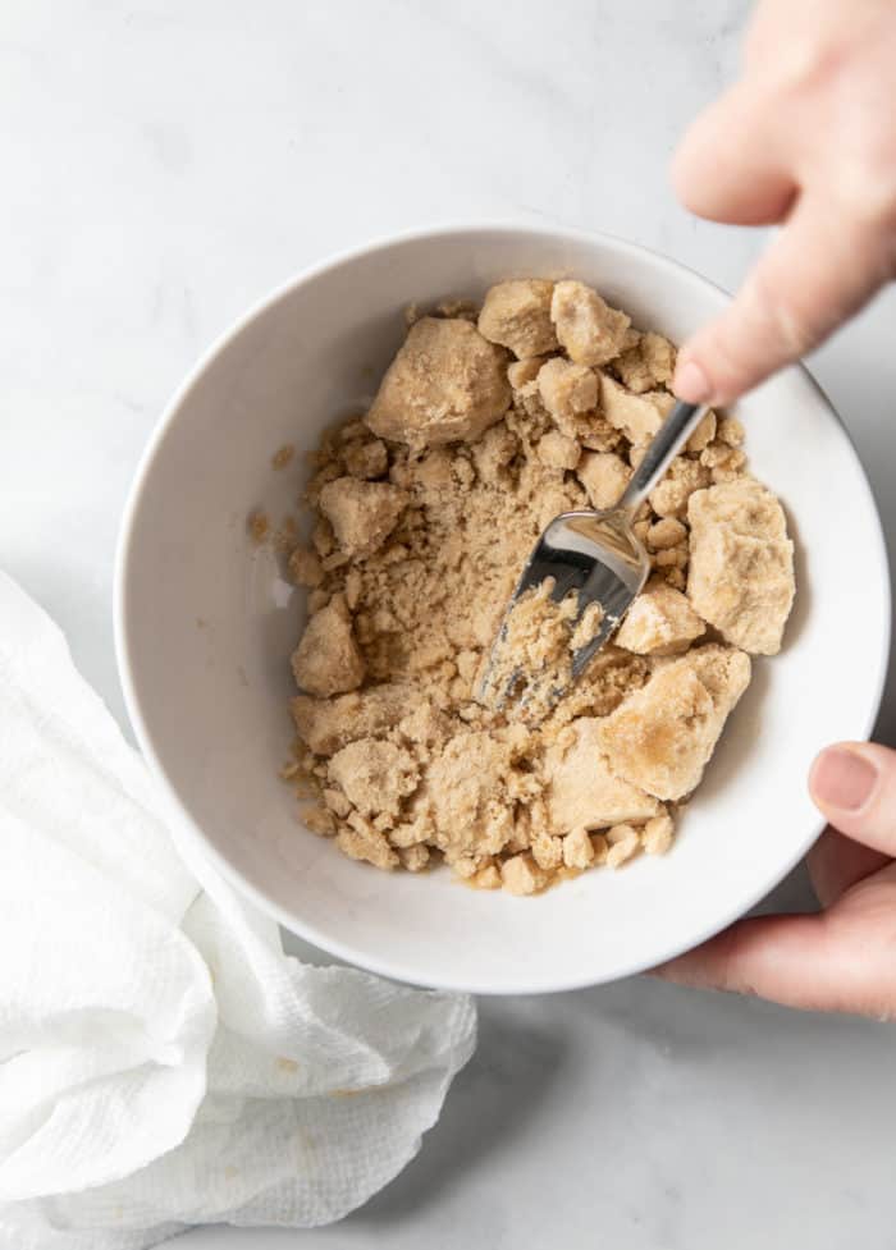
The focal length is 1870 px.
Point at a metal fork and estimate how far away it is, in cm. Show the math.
Pixel: (590, 567)
Endpoints: (501, 708), (693, 406)
Apparent size = √((693 - 501)² + (708 - 406)²) = 358 px
True size ≈ 4.9 cm
Distance from the camera = focal length × true size / apparent size = 1870 × 4.9 / 358 = 25.6 cm
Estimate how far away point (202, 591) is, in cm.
25.9
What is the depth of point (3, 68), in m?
0.285
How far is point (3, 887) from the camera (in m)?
0.275
